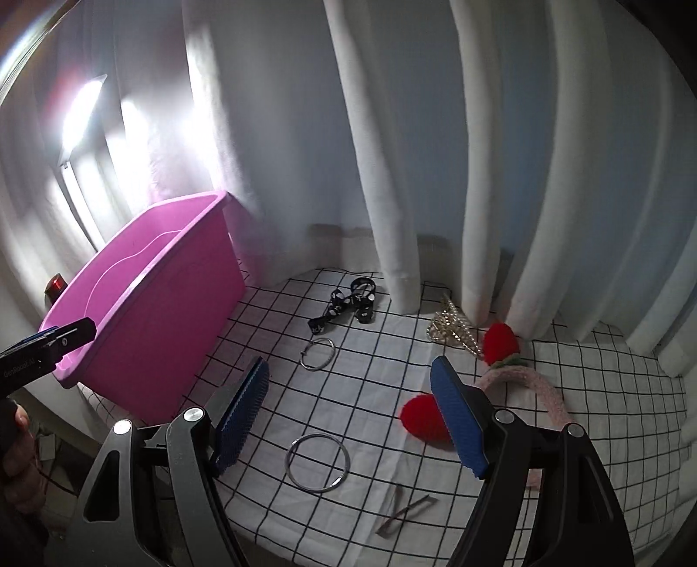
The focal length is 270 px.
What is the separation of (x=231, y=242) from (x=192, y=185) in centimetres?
19.9

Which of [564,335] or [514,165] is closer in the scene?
[514,165]

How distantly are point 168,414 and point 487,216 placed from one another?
1.545 feet

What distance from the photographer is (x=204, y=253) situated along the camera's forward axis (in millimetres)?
332

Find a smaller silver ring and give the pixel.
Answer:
[319, 354]

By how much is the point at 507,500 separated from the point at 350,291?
14.94 inches

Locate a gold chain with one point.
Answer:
[451,332]

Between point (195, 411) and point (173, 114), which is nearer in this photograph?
point (195, 411)

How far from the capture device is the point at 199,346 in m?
0.350

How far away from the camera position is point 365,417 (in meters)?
0.289

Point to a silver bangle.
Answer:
(318, 462)

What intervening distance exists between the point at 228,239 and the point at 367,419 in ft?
1.081

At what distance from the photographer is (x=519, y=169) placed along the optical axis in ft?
0.872

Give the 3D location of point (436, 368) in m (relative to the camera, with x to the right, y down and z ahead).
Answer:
(0.038, 0.031, 0.110)

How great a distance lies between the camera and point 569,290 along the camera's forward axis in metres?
0.316

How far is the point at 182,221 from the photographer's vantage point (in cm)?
41.2

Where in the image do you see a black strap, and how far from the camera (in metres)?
(349, 301), 0.398 metres

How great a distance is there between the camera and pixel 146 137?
309 mm

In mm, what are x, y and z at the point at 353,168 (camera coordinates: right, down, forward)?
(5, -187, 354)

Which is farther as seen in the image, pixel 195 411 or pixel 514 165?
pixel 514 165

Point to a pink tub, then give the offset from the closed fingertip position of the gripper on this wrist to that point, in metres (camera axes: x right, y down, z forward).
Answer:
[144,340], offset (-0.238, 0.013, 0.111)

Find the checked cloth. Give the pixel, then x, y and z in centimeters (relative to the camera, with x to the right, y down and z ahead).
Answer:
(370, 393), at (2.6, 11.6, 31.1)

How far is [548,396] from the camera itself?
0.246 meters
